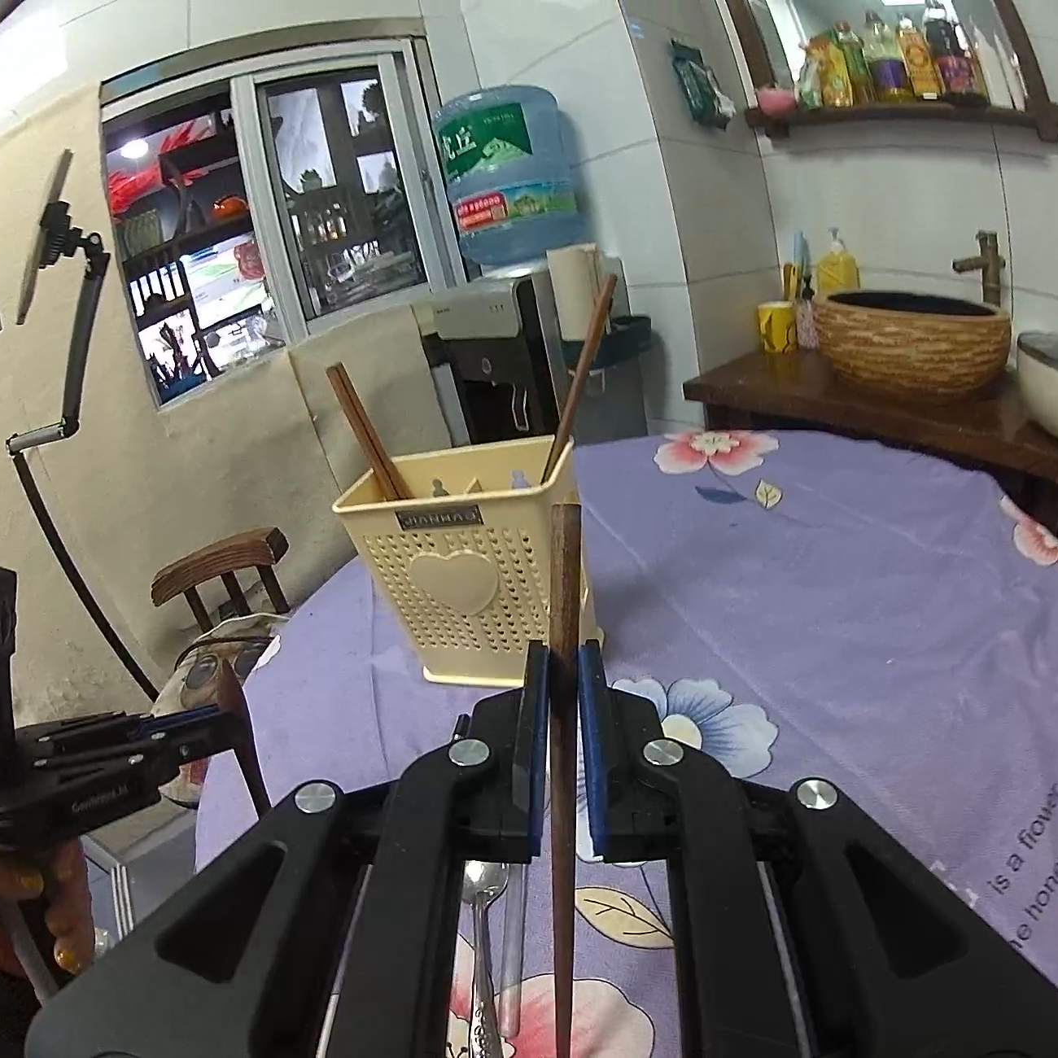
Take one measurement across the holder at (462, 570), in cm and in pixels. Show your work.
Real size ≈ 16.8 cm
Edge pixels: (448, 450), (480, 685)
Size in pixels = √((480 − 448)² + (685 − 450)²) = 237 px
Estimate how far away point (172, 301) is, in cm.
79.6
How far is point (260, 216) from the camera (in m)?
0.758
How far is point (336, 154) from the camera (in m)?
0.868
